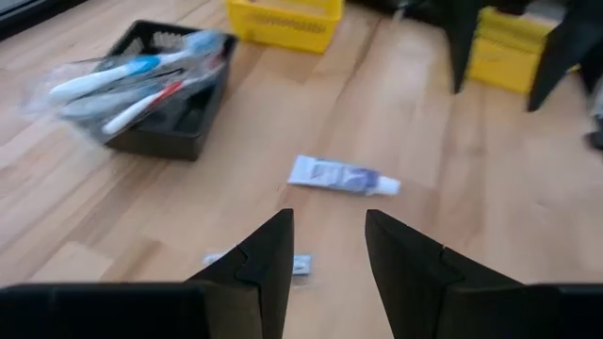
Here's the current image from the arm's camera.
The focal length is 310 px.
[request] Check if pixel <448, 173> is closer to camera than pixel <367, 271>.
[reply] No.
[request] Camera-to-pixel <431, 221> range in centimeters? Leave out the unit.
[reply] 28.5
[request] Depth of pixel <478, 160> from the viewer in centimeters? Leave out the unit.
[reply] 34.1
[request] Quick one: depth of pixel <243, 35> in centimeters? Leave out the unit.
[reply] 41.3
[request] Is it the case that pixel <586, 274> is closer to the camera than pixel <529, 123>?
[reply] Yes.
